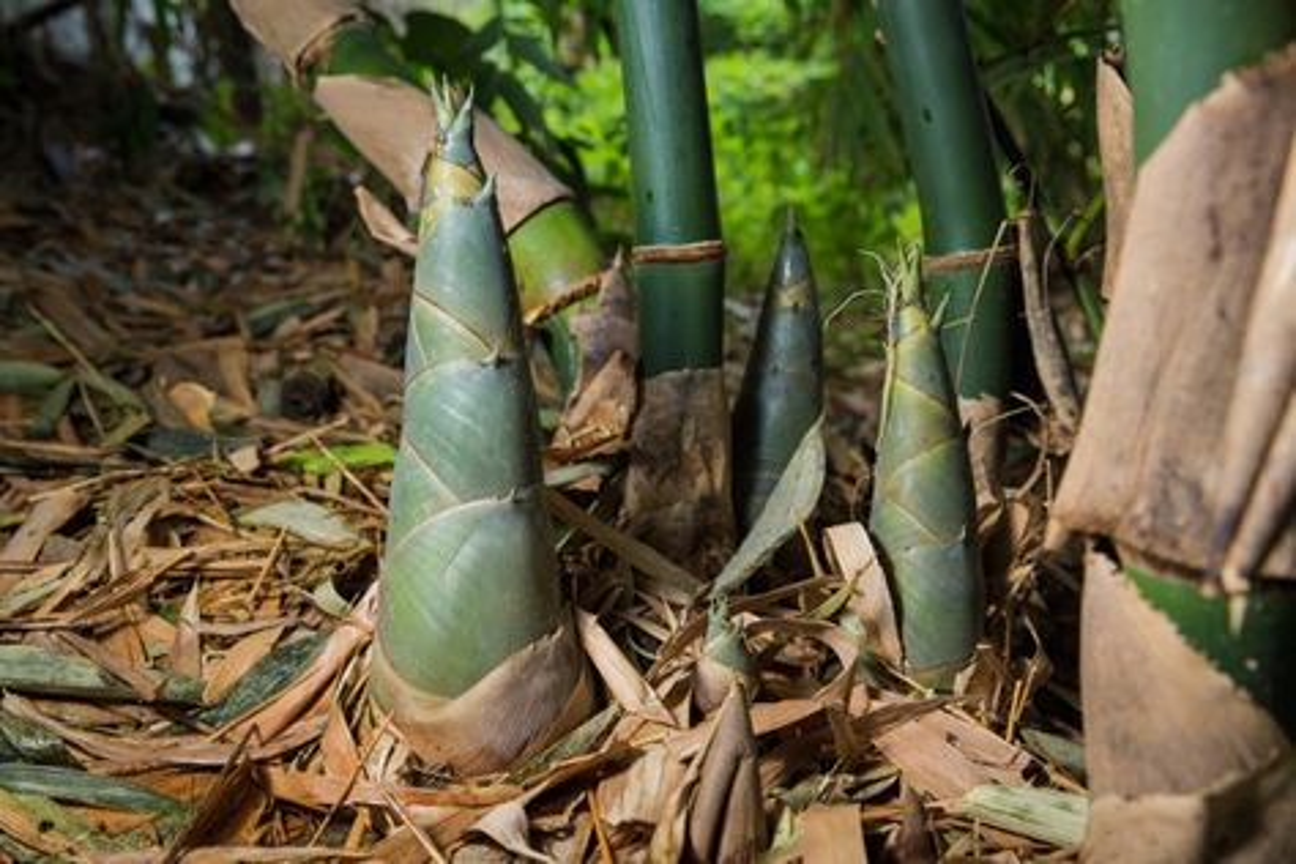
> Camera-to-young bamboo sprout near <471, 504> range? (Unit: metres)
1.09
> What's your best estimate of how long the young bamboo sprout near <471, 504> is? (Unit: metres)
0.36
